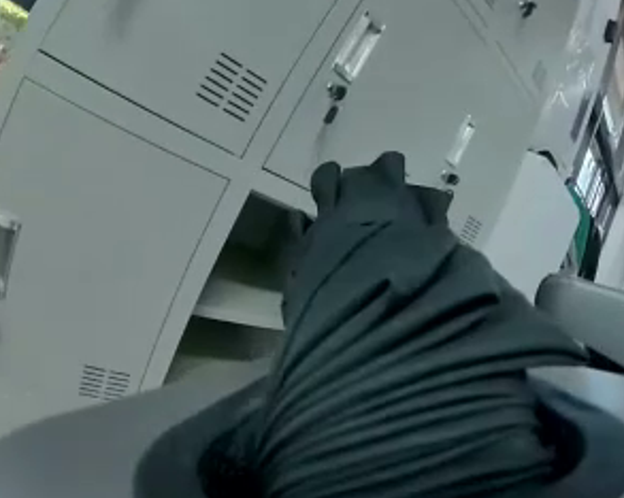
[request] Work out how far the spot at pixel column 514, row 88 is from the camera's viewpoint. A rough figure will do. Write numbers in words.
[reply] Fifty-six centimetres.
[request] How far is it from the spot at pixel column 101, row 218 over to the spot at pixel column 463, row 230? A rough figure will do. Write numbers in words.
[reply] Sixty-five centimetres.
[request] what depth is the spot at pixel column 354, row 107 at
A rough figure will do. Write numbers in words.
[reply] Forty-three centimetres.
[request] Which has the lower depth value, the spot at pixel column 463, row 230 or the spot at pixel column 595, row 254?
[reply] The spot at pixel column 463, row 230.
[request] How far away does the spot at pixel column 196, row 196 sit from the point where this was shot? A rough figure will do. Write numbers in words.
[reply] Thirty-nine centimetres.
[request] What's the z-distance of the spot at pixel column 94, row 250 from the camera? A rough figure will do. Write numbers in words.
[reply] Thirty-seven centimetres.
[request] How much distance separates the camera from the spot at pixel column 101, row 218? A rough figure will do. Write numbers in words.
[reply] Thirty-six centimetres.
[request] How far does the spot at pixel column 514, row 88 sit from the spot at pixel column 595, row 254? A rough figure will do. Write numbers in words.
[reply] Two hundred thirty-nine centimetres.
